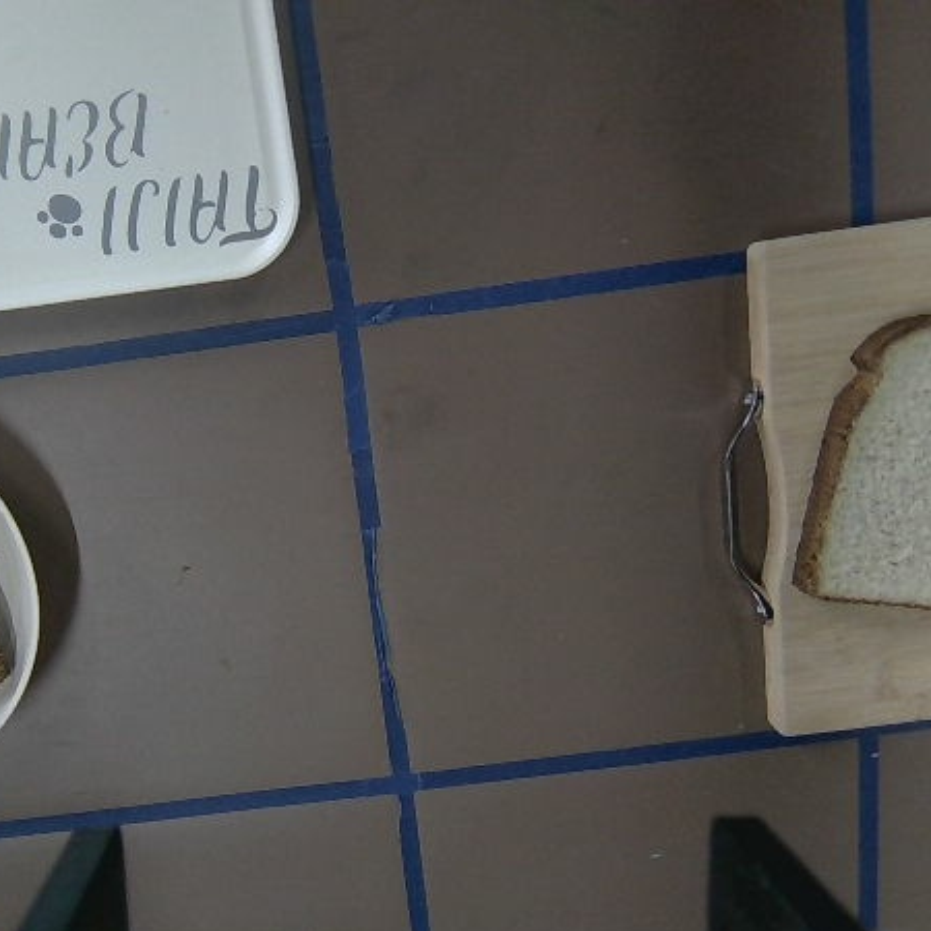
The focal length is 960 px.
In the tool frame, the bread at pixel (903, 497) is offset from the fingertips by twenty-four centimetres to the right, three centimetres up and twenty-eight centimetres forward.
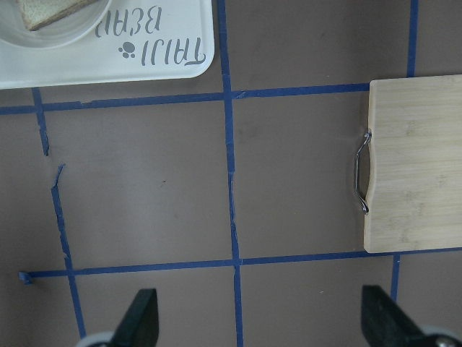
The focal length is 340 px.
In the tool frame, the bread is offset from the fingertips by twenty-four centimetres to the left, twenty-two centimetres up and twenty-five centimetres forward.
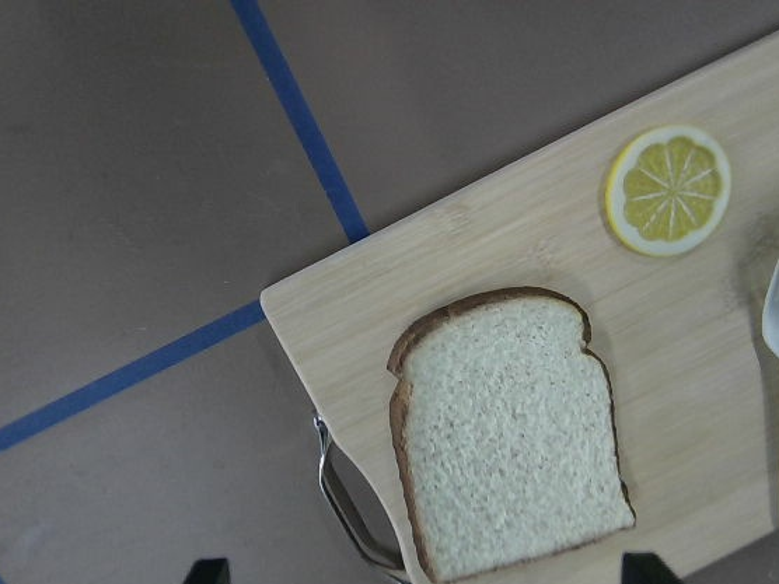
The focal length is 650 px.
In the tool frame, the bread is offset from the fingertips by five centimetres to the right, one centimetre up and fifteen centimetres forward.
